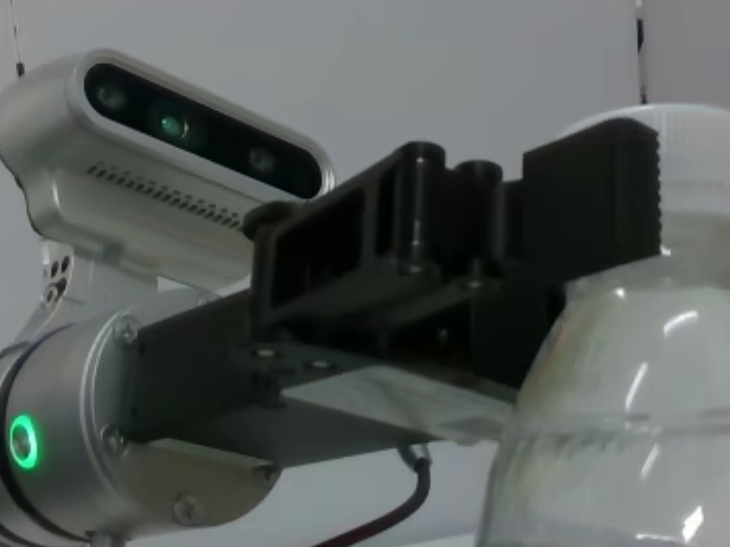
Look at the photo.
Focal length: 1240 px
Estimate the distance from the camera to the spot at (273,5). 30.6 inches
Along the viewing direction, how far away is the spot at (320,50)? 31.1 inches
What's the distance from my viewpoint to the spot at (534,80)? 32.6 inches
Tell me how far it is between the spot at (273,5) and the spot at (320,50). 1.6 inches
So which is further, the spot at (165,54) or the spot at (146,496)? the spot at (165,54)
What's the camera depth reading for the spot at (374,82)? 31.6 inches
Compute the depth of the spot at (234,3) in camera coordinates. 30.4 inches
